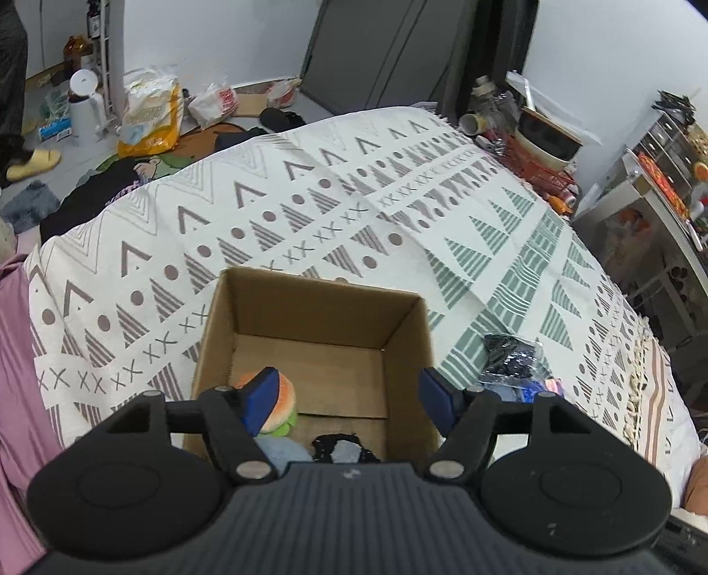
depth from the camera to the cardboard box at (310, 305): 25.6 cm
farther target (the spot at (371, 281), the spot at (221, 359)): the spot at (371, 281)
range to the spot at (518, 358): 31.4 cm
